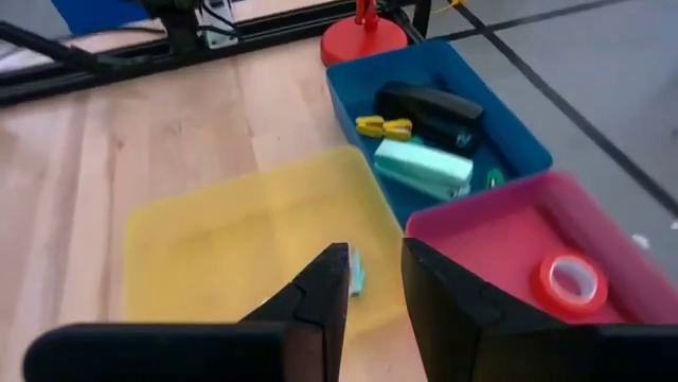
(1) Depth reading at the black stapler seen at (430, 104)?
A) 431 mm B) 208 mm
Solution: A
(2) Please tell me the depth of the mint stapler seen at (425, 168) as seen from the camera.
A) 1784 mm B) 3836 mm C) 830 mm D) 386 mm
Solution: D
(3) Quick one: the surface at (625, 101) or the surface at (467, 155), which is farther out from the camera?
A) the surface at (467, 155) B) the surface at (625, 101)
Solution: B
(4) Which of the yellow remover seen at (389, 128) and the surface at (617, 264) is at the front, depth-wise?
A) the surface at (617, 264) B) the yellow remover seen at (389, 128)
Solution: A
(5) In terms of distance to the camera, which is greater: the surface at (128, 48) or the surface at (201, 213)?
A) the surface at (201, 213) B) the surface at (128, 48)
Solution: B
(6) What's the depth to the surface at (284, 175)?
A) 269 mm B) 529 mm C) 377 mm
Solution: C
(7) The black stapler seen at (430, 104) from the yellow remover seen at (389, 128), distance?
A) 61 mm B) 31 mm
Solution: A
